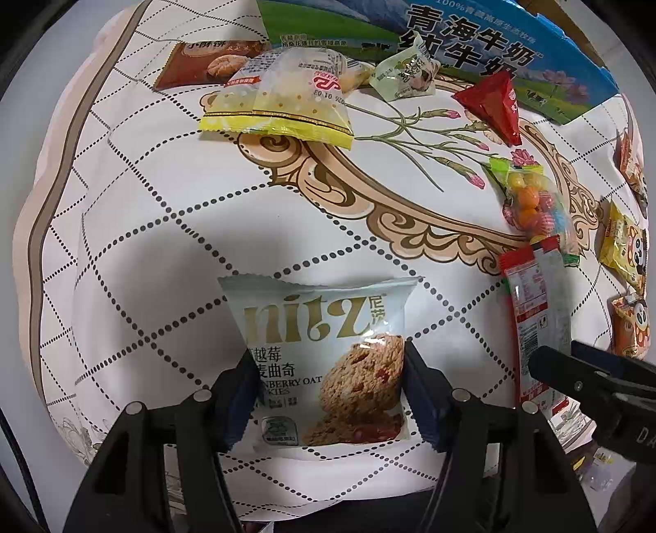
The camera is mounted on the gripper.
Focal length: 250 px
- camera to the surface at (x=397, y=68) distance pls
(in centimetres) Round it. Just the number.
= 13
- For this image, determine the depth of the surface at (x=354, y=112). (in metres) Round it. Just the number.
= 0.15
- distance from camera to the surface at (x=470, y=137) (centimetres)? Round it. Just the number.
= 15
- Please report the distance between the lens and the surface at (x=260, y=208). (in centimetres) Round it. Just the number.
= 12
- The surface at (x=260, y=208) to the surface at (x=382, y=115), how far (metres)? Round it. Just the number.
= 0.11
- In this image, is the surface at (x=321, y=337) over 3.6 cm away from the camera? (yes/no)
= yes
